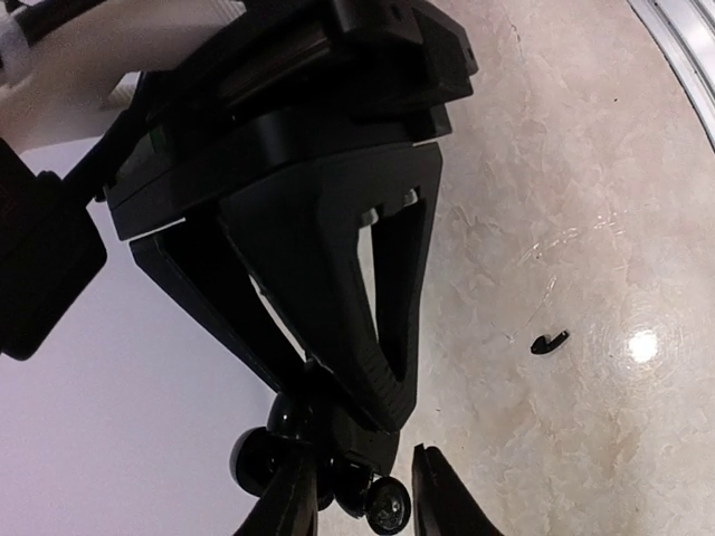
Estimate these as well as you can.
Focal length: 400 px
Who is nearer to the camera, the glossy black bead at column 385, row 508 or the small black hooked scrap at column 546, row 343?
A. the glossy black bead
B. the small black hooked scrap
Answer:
A
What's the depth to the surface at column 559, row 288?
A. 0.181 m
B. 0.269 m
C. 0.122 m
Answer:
B
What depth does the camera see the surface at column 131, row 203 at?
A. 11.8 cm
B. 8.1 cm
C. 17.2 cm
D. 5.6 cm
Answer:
B
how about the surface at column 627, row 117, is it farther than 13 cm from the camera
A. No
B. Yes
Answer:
B
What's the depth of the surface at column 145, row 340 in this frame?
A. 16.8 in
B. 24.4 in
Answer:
B
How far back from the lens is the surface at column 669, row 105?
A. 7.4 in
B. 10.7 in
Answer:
A
